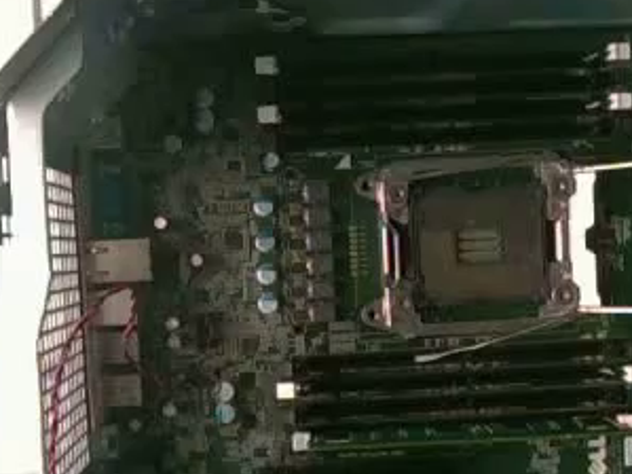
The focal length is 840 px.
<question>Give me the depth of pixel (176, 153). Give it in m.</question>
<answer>0.357m or so.</answer>
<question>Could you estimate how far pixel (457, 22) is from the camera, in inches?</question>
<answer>It's roughly 13.8in from the lens.</answer>
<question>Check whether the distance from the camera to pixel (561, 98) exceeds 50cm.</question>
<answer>nope</answer>
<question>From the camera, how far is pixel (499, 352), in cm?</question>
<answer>Close to 36.0cm.</answer>
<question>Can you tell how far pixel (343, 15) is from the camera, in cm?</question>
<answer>I'd estimate 33.4cm.</answer>
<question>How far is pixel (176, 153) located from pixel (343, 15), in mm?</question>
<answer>Best guess: 90mm.</answer>
